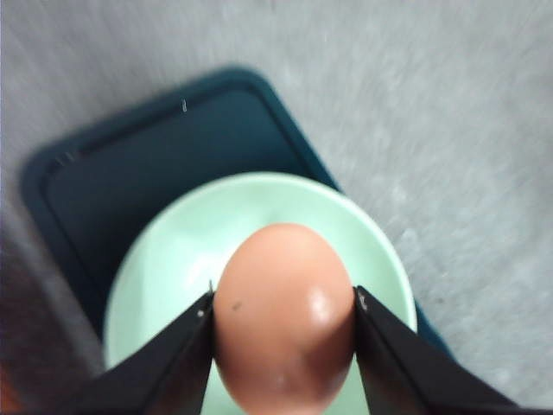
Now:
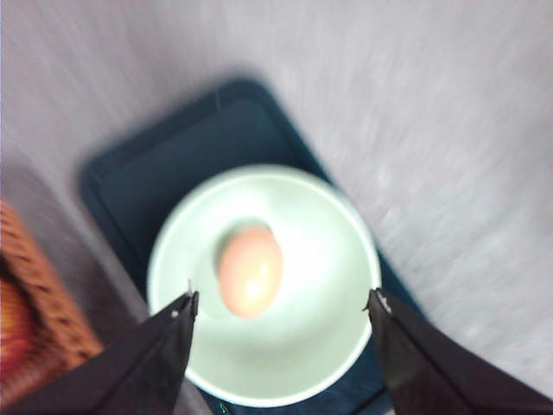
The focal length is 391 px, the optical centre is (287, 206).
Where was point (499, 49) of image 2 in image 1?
[517, 58]
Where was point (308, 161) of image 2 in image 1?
[315, 168]
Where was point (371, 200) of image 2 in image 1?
[386, 215]
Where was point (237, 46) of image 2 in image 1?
[231, 30]
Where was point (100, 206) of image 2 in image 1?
[47, 209]
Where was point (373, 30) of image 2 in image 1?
[385, 27]
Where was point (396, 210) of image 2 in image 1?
[414, 228]
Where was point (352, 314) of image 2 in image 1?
hidden
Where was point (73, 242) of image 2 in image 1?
[6, 256]
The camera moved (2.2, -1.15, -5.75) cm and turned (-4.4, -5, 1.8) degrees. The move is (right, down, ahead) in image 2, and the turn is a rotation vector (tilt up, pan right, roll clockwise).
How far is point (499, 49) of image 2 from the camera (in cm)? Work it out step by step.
Match in image 1: (517, 58)
Lens distortion: small
Without the rotation = (517, 58) rotated by (4.4, 5, -1.8) degrees = (569, 4)
Shift in x = 569 - 499 = 70 px
Pixels from centre = 569 - 287 = 282 px
Depth = (focal length * move right - pixels from centre * move ahead) / shift = (391 * 2.2 - 282 * (-5.75)) / 70 = (860.2 - (-1621.5)) / 70 = 2481.7 / 70 = 35.5 cm
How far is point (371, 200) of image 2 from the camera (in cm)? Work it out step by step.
Match in image 1: (386, 215)
Lens distortion: small
Without the rotation = (386, 215) rotated by (4.4, 5, -1.8) degrees = (423, 181)
Shift in x = 423 - 371 = 52 px
Pixels from centre = 423 - 287 = 136 px
Depth = (focal length * move right - pixels from centre * move ahead) / shift = (391 * 2.2 - 136 * (-5.75)) / 52 = (860.2 - (-782)) / 52 = 1642.2 / 52 = 31.6 cm
